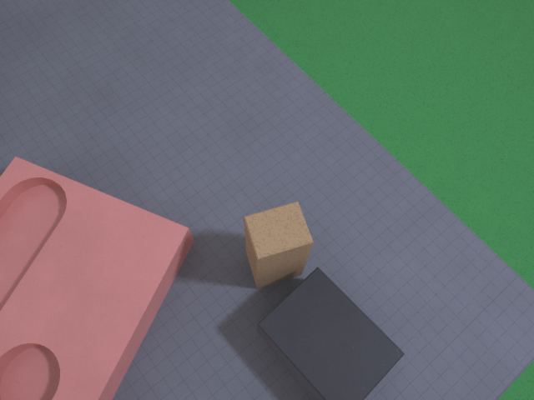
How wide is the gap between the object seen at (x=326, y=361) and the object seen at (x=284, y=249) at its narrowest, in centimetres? about 0.7 cm
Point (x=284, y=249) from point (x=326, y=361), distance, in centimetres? about 7.2 cm
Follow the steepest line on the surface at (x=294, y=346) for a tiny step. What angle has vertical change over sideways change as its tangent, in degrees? about 0 degrees
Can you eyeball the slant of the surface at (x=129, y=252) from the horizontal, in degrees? about 0 degrees
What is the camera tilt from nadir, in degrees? about 24 degrees
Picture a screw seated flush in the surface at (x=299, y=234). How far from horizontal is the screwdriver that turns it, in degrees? about 90 degrees
